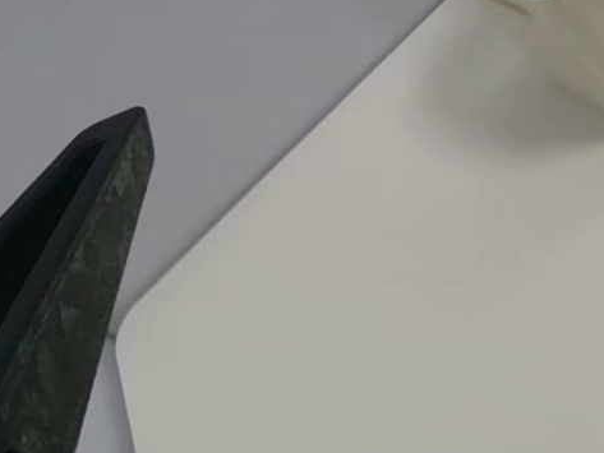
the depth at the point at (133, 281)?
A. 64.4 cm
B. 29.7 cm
A
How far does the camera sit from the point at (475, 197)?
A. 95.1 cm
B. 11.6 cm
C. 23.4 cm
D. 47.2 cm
D
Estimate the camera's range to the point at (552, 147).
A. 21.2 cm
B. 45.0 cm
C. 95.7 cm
B
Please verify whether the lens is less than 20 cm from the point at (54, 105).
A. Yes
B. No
B
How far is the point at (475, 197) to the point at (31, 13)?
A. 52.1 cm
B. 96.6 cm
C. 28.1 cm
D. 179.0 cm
C
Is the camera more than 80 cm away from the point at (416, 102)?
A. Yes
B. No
B
